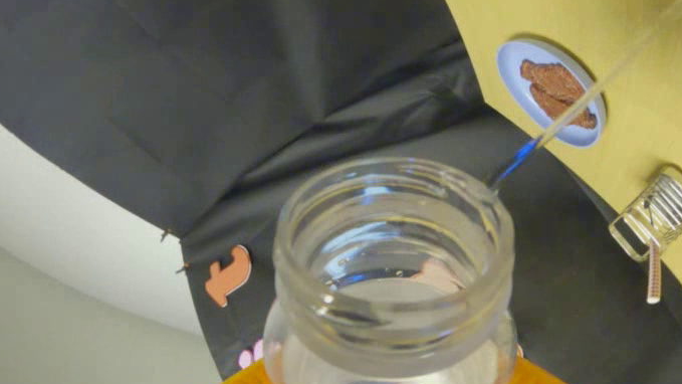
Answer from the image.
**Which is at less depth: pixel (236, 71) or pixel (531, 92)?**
pixel (531, 92)

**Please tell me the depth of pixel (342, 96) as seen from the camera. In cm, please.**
about 110.5 cm

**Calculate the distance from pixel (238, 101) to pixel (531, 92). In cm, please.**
about 95.9 cm

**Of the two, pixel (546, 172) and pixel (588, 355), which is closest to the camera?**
pixel (588, 355)

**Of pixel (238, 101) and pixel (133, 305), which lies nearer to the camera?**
pixel (238, 101)

